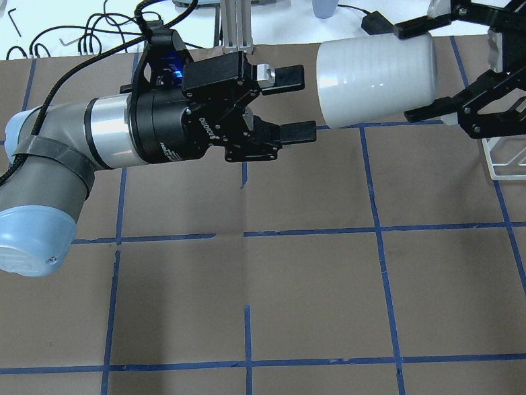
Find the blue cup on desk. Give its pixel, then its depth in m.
(323, 9), 1.189 m
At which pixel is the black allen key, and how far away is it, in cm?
(9, 13), 129.0 cm
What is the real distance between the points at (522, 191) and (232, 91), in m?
0.72
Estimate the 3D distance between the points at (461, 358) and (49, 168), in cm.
68.7
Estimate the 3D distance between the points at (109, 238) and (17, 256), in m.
0.47
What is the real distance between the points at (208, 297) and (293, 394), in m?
0.22
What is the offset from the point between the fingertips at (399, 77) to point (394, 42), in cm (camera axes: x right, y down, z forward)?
-1.1, -1.9, -2.0
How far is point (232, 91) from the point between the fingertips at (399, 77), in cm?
14.4
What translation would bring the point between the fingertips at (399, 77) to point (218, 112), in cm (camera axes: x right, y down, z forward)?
-14.8, 1.0, 6.4
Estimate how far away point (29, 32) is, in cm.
124.4
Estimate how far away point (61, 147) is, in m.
0.47
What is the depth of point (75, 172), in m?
0.47
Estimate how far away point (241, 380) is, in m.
0.77
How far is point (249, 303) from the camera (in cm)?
82.9
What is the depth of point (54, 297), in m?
0.85
